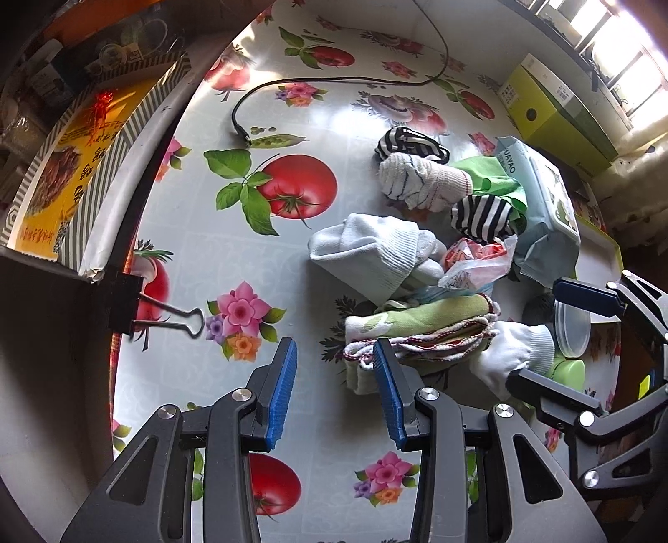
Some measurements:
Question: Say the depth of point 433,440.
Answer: 58mm

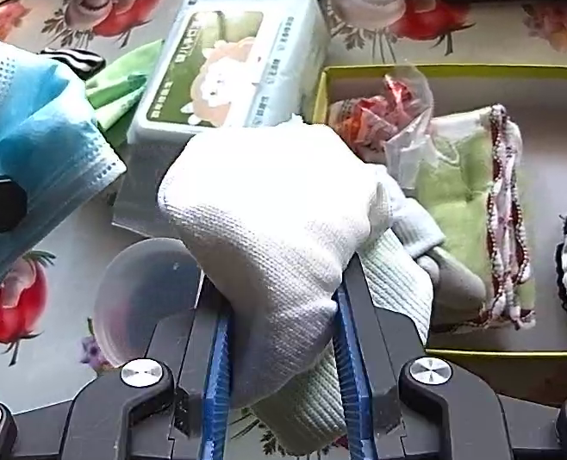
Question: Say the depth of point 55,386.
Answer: 305mm

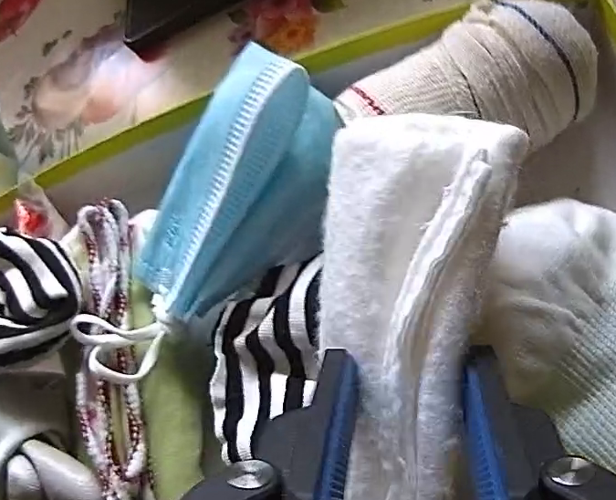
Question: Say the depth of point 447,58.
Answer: 143mm

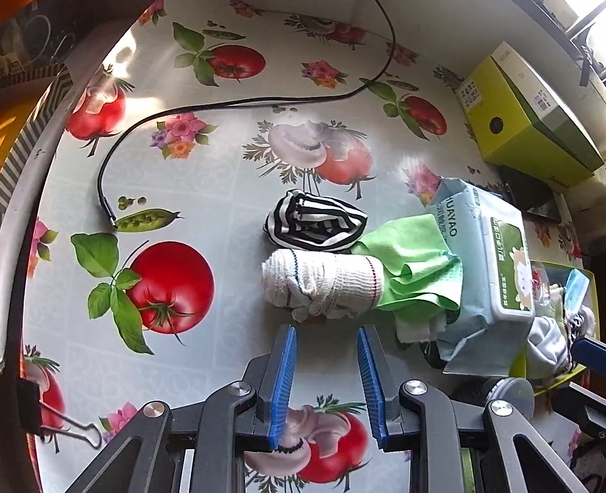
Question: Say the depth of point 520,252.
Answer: 202mm

